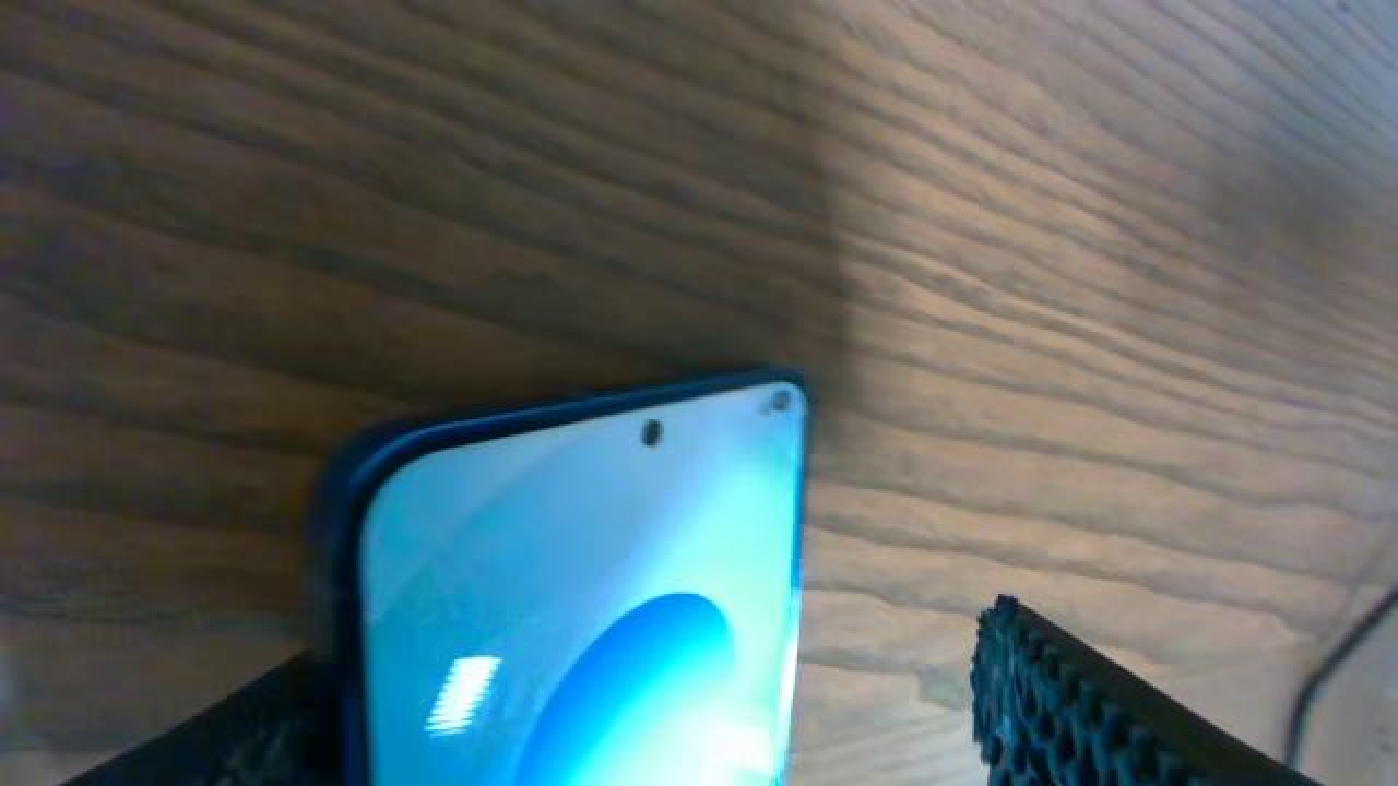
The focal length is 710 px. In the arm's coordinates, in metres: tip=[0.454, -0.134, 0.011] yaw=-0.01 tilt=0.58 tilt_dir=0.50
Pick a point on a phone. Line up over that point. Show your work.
Phone: pixel (564, 536)
Spot straight below the gripper: (694, 642)
Offset right in the image ≈ -0.018 m
Offset up in the image ≈ 0.020 m
Image right, in the arm's axes = (cos(yaw), sin(yaw)) = (cos(-0.01), sin(-0.01)) = (1.000, -0.010)
Image up, in the arm's axes = (-sin(yaw), cos(yaw)) = (0.010, 1.000)
Move = offset right · image right + offset up · image up = -0.018 · (1.000, -0.010) + 0.020 · (0.010, 1.000) = (-0.018, 0.020) m
Target = tip + move = (0.454, -0.134) + (-0.018, 0.020) = (0.436, -0.114) m
Length of the move = √((-0.018)² + 0.020²) = 0.027 m
Lined up to begin with (within 0.02 m)? 0.027 ≥ 0.02, so no
